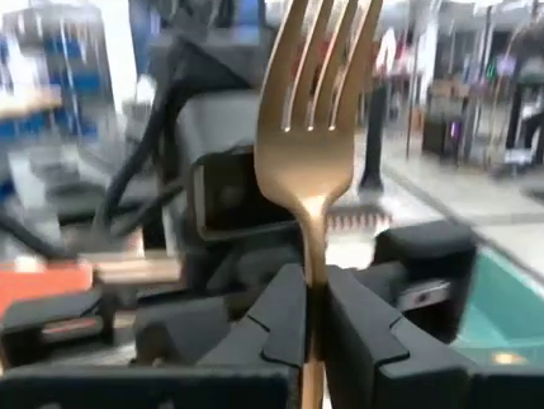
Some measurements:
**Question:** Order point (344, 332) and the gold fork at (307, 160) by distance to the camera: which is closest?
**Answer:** point (344, 332)

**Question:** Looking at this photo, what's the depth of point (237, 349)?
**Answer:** 63 mm

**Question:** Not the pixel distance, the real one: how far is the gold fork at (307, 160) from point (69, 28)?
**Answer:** 3481 mm

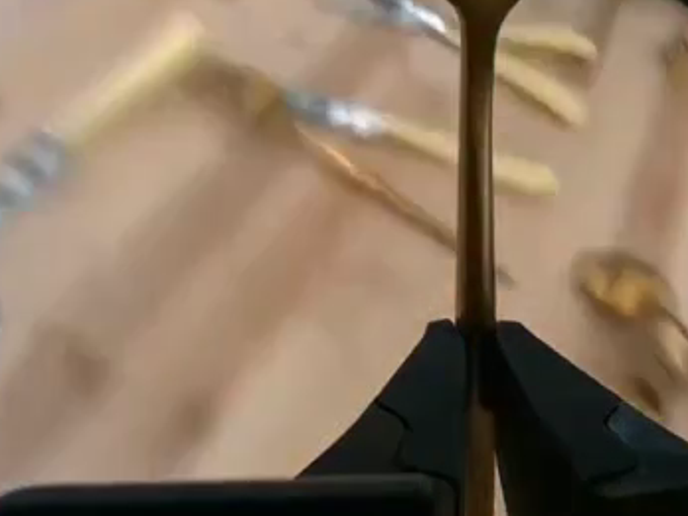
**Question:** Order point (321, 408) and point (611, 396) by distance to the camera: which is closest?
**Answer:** point (611, 396)

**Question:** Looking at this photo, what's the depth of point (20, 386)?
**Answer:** 267 mm

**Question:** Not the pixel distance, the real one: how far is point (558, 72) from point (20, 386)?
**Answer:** 397 mm

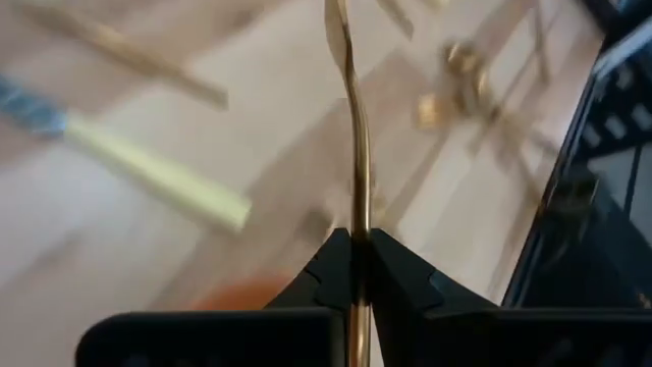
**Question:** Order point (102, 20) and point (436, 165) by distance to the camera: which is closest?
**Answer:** point (102, 20)

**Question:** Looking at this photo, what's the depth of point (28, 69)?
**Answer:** 183 mm

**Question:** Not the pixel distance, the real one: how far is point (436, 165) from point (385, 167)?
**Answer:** 61 mm

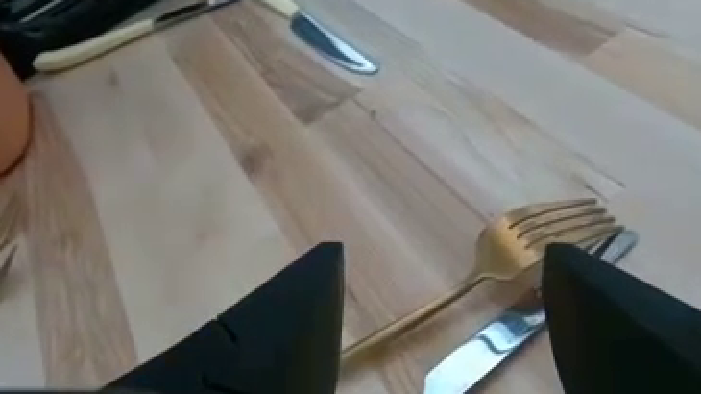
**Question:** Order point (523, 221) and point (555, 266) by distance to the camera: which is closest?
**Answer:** point (555, 266)

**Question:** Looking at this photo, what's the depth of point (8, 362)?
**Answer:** 334 mm

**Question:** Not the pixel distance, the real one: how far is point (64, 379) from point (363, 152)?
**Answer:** 183 mm

